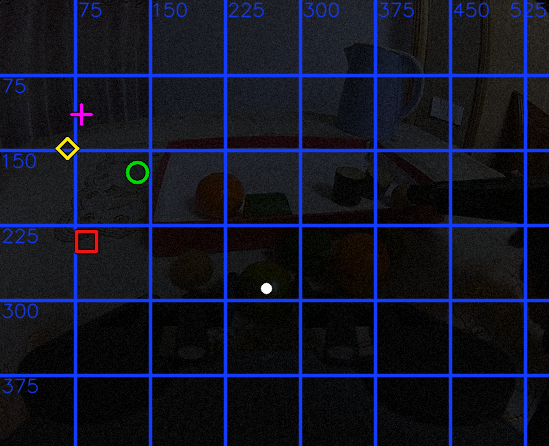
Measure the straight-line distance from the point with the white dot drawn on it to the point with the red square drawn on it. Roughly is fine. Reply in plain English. Between the point with the white dot drawn on it and the point with the red square drawn on it, the distance is 0.18 m.
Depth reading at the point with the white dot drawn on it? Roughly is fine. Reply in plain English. The range from the camera to the point with the white dot drawn on it is 0.13 m.
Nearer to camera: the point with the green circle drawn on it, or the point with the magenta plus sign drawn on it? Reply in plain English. Comparing the point with the green circle drawn on it and the point with the magenta plus sign drawn on it, the smaller distance from the camera belongs to the point with the green circle drawn on it.
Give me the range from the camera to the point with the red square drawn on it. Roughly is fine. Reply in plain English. In camera coordinates, the point with the red square drawn on it has a depth of 0.19 m.
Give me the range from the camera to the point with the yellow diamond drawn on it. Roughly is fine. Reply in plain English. Looking through the camera, the point with the yellow diamond drawn on it is about 0.40 m away.
